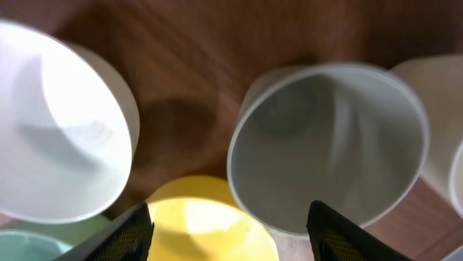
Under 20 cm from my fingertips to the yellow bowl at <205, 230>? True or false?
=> true
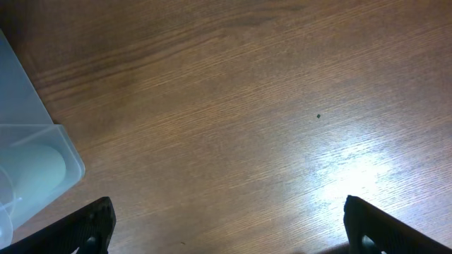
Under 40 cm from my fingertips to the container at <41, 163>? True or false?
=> true
